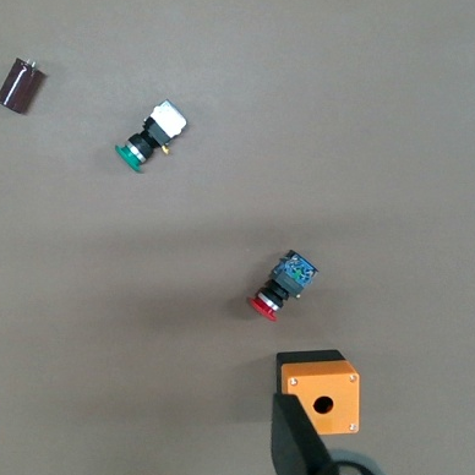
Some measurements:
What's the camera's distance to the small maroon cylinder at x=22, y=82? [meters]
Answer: I'd say 0.498 meters.
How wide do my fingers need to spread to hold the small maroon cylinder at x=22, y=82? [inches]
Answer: Something like 1.3 inches.
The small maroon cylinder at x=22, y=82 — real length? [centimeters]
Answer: It comes to about 5.1 centimeters.
